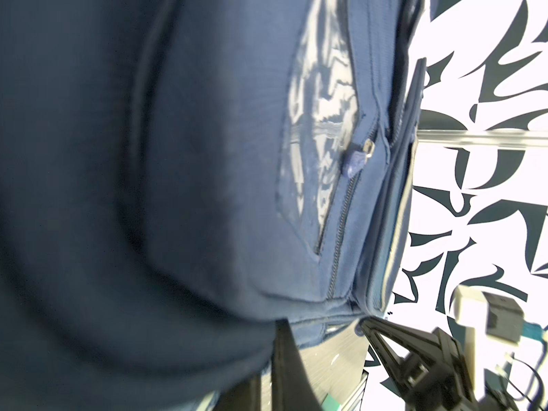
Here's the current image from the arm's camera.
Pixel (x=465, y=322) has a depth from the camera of 0.238 m.
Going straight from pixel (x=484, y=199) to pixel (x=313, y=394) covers 0.839 m.
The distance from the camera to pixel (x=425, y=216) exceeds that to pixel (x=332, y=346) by 0.270 m.
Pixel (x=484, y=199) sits 0.668 m from the camera.
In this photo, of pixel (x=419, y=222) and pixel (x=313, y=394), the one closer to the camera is pixel (x=313, y=394).
